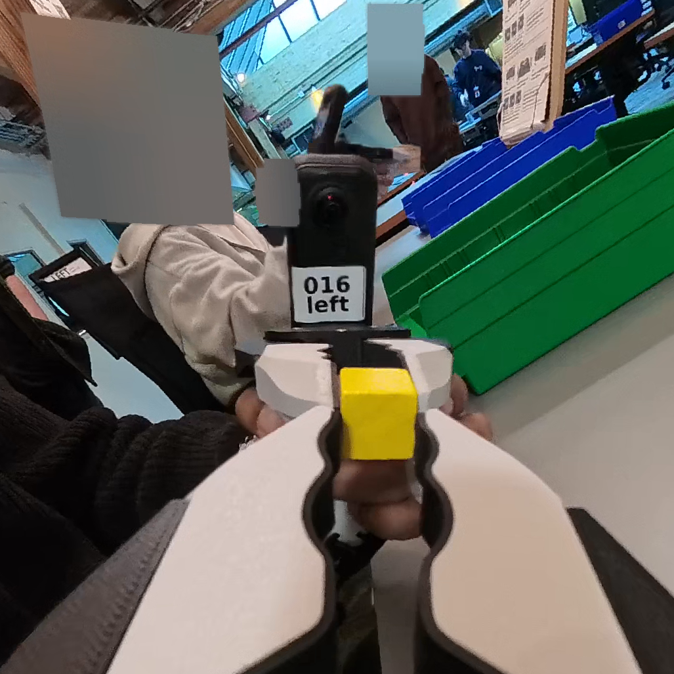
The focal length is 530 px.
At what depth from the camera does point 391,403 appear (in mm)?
138

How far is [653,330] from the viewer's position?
37.3 centimetres

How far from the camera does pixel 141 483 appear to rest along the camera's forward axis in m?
0.358

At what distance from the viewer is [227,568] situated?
0.077m

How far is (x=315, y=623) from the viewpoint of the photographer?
6.7 centimetres

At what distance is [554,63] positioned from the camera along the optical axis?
1.092 metres

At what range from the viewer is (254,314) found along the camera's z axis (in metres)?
0.981
